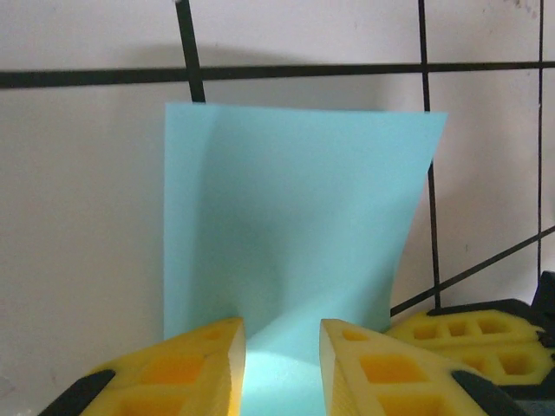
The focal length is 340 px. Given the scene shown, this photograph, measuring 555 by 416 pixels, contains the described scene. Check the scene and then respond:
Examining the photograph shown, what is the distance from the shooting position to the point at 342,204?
12.6 centimetres

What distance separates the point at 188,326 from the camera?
0.101 metres

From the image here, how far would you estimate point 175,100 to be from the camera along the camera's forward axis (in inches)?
3.71

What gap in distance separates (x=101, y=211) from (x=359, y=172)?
87mm

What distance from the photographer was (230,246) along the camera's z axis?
105mm

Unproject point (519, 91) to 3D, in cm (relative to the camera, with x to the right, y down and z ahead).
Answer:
(13.0, -6.4, 18.2)

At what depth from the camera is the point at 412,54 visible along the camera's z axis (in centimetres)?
13.9

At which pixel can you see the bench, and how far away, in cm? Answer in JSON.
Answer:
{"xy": [78, 217], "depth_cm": 8.5}

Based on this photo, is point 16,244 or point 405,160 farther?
point 405,160

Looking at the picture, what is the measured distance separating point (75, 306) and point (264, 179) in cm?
6.2

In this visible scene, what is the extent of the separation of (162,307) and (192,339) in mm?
25

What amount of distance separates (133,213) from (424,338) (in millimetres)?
119

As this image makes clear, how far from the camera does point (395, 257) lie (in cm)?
14.5

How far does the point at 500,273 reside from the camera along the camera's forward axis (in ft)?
0.625

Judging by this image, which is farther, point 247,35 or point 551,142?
point 551,142

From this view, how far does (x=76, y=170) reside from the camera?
3.31 inches

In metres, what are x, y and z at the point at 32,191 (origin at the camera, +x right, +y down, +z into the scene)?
(-0.057, -0.004, 0.080)

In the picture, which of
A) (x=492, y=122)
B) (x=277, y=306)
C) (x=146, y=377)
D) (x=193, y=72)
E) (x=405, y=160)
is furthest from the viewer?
(x=492, y=122)
